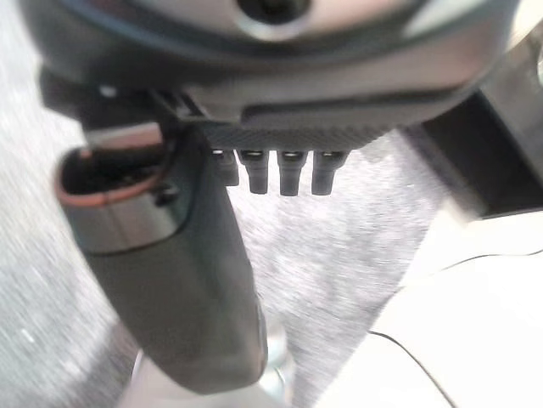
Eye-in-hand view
Looking at the spot at pixel [123, 14] and the spot at pixel [215, 193], the one further back is the spot at pixel [215, 193].
The spot at pixel [177, 378] has a depth from the camera of 0.088 m.
The spot at pixel [123, 14] and the spot at pixel [215, 193] sit about 0.040 m from each other.
Of the spot at pixel [388, 137] and the spot at pixel [44, 121], the more distant from the viewpoint is the spot at pixel [388, 137].
The distance from the spot at pixel [309, 372] to the spot at pixel [177, 378] is 0.530 m.
The depth of the spot at pixel [309, 372] is 0.529 m.
The distance between the lens and the spot at pixel [368, 189] is 0.629 m.
